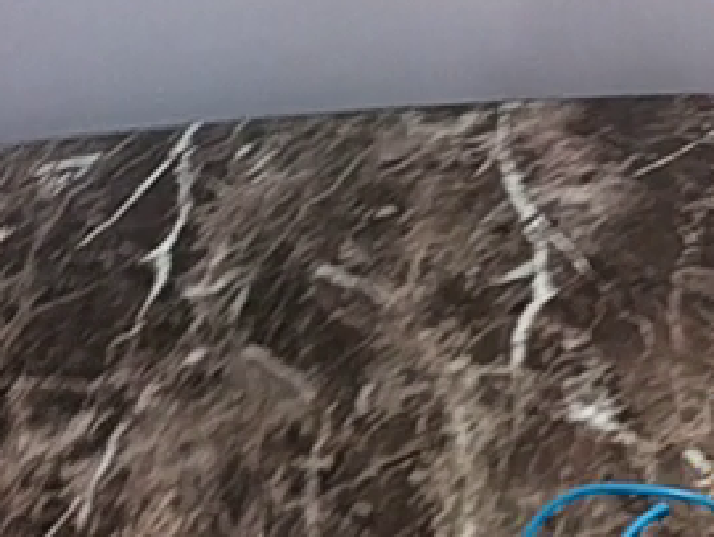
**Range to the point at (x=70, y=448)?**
31.1 centimetres

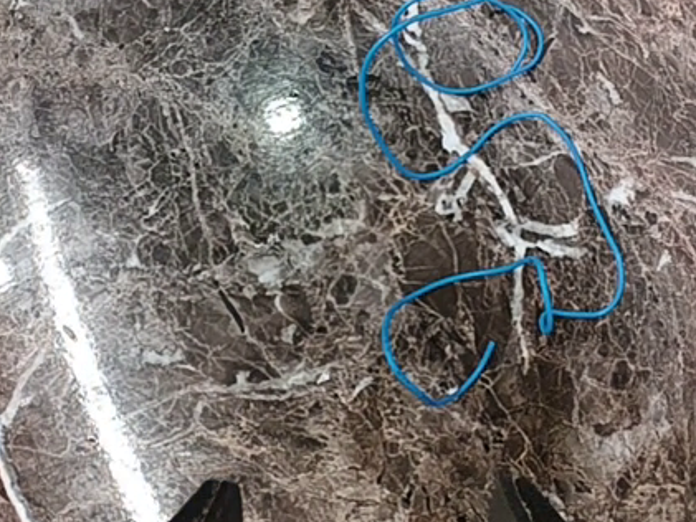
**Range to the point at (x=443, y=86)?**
21.4 centimetres

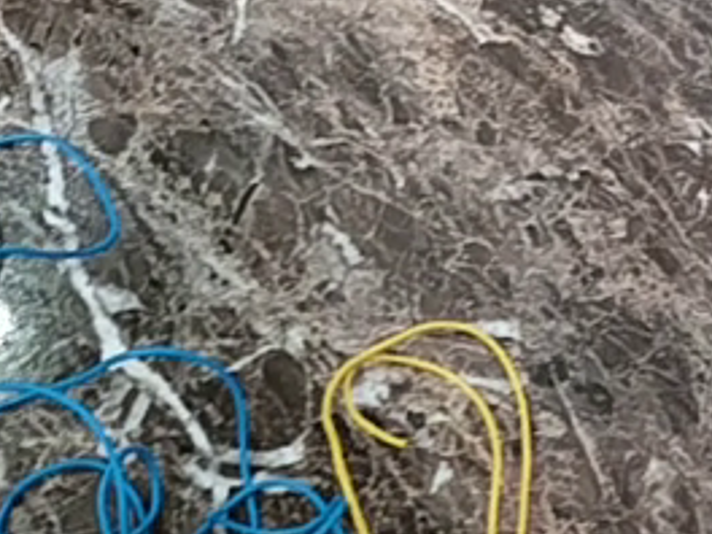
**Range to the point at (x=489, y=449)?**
25.1 centimetres

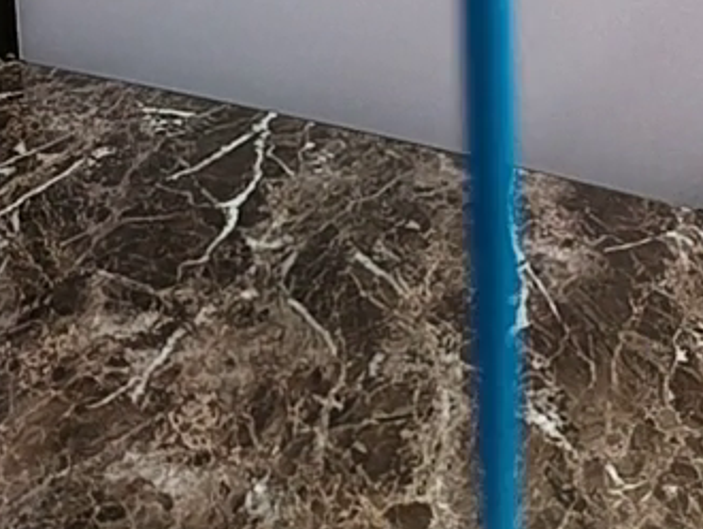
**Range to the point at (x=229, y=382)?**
30.2 centimetres

